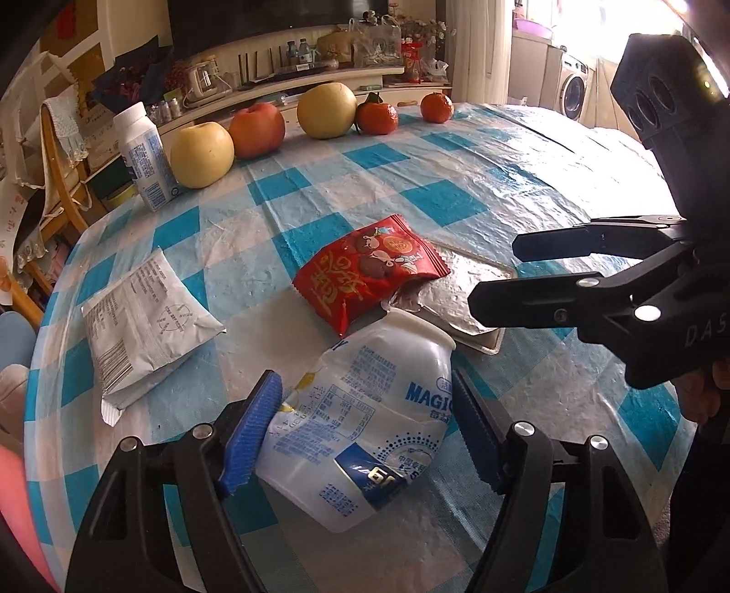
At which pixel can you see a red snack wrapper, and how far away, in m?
[370,274], 0.136 m

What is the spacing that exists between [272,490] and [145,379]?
0.291ft

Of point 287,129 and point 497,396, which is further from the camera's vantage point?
point 287,129

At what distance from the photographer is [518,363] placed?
0.408 feet

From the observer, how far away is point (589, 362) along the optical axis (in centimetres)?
11.9

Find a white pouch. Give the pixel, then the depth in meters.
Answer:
(141, 319), 0.128 meters

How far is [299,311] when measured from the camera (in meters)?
0.15

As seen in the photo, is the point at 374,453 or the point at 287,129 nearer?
the point at 374,453

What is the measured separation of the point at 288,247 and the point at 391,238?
2.94 inches

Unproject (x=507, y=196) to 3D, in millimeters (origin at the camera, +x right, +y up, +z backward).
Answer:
(127, 95, -220)

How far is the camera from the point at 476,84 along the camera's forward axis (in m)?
1.22

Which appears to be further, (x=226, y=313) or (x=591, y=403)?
(x=226, y=313)

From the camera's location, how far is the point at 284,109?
1.05 metres

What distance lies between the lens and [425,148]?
0.29 m

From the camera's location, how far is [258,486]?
0.308 feet

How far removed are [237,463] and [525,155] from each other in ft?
1.33

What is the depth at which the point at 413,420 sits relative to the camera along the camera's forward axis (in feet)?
0.31

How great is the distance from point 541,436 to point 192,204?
329mm

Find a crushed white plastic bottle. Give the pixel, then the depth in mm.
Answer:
(365, 414), 96 mm

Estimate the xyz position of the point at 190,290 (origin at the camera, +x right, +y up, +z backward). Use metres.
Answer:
(-0.121, 0.008, -0.165)
